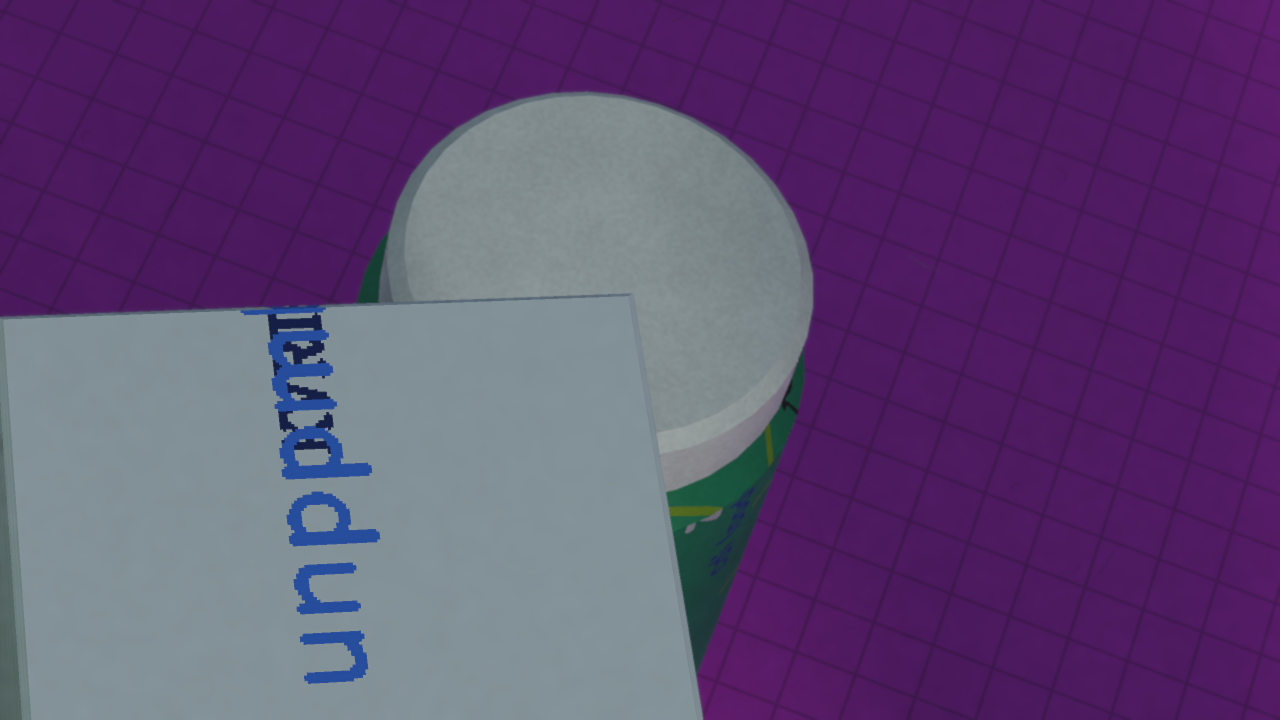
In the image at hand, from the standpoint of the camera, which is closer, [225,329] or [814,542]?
[225,329]

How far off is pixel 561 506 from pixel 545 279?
0.12 meters

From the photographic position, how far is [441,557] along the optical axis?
0.38 m

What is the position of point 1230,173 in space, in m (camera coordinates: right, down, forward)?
(0.103, -0.033, 0.686)

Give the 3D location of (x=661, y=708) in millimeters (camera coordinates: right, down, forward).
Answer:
(2, 33, 373)

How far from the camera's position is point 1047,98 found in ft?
2.26

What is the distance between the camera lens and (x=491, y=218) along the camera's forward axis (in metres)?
0.50

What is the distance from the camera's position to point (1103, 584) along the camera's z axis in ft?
2.10

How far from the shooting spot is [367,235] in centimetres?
65.1

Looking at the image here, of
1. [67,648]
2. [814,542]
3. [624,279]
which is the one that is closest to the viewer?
[67,648]

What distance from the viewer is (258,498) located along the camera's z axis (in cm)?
37.7

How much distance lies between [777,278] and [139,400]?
14.2 centimetres

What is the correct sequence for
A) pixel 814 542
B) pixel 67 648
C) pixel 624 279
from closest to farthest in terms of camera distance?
pixel 67 648, pixel 624 279, pixel 814 542

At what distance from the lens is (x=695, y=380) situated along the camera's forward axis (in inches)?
19.50

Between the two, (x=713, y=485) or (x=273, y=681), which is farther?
(x=713, y=485)

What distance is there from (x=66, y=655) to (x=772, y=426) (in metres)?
0.17

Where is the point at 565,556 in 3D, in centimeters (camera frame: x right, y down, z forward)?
(-0.7, 1.9, 37.9)

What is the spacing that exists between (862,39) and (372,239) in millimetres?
98

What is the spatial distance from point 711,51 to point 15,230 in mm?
126

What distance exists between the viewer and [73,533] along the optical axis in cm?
37.2

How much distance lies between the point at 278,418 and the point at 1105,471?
11.46 inches

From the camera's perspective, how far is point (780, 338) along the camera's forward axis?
501 mm
